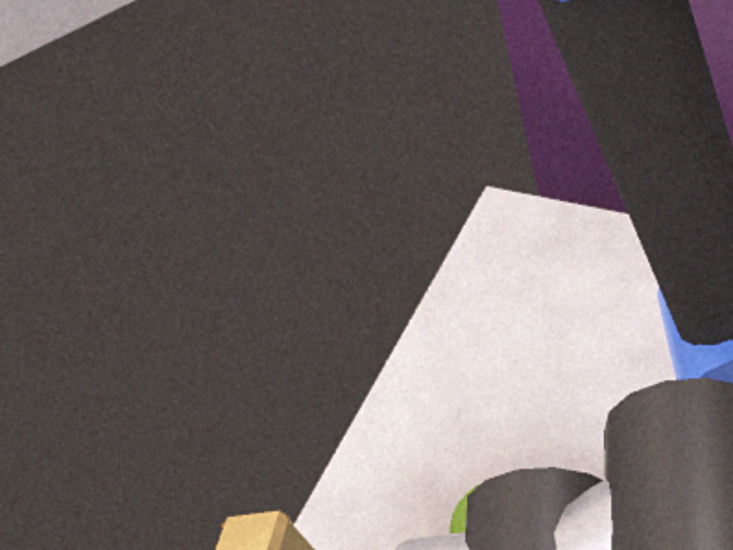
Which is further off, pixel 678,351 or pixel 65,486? Pixel 65,486
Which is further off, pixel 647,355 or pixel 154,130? Pixel 154,130
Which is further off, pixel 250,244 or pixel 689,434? Pixel 250,244
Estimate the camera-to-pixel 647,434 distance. 51.2 centimetres
